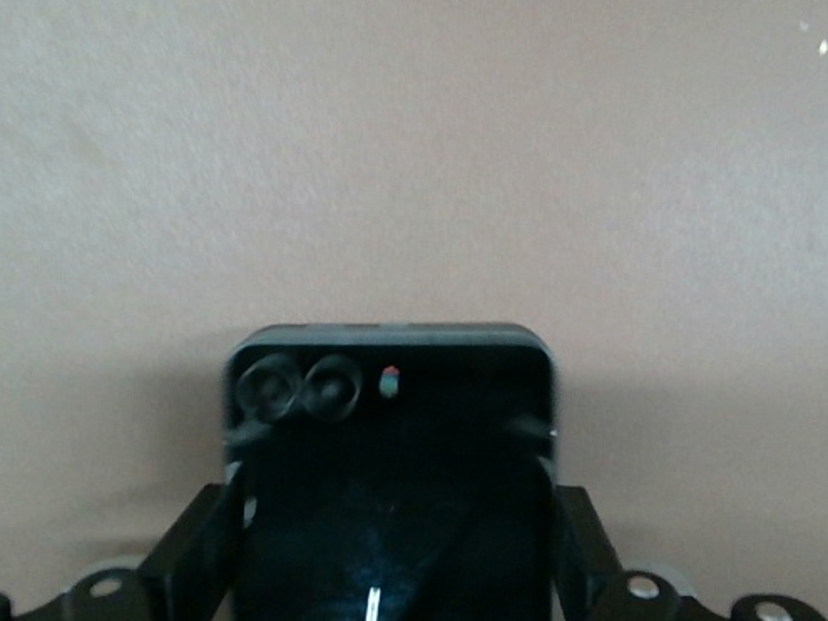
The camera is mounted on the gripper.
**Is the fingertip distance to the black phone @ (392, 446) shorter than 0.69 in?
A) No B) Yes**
A)

